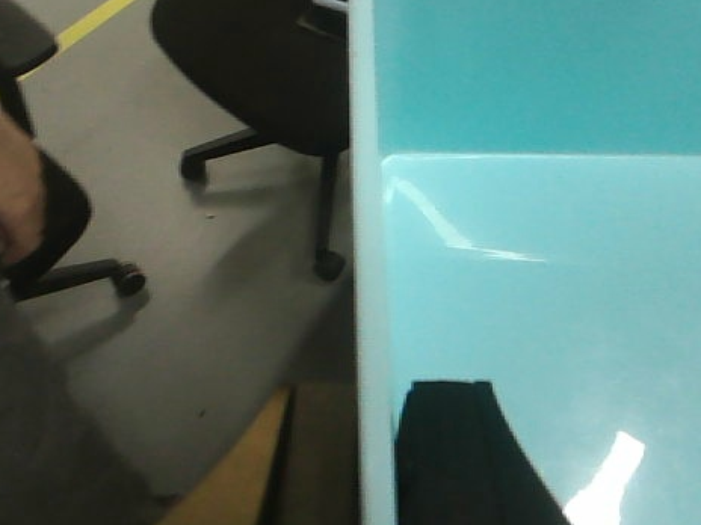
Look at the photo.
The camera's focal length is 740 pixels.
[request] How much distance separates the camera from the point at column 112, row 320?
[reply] 1440 mm.
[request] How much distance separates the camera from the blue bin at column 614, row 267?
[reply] 215 mm.
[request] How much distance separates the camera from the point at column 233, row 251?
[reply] 1541 mm.
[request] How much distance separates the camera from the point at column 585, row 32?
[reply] 220 mm.
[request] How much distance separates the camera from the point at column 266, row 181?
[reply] 1663 mm.
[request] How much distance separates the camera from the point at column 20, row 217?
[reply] 655 mm.
